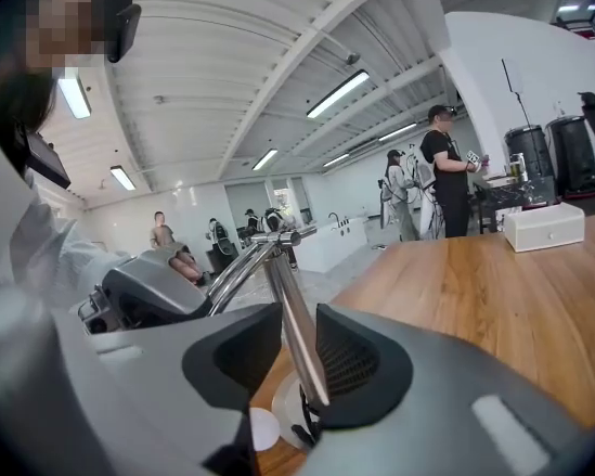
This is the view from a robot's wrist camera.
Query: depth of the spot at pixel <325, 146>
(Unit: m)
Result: 4.722 m.
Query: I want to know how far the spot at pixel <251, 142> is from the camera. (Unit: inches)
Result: About 135.0 in from the camera.
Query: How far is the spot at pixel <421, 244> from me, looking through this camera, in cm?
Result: Somewhere near 60.7 cm.
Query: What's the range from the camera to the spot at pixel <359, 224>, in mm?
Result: 3366 mm.
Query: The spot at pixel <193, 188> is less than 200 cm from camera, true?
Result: no
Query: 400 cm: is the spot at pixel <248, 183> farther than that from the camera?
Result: yes
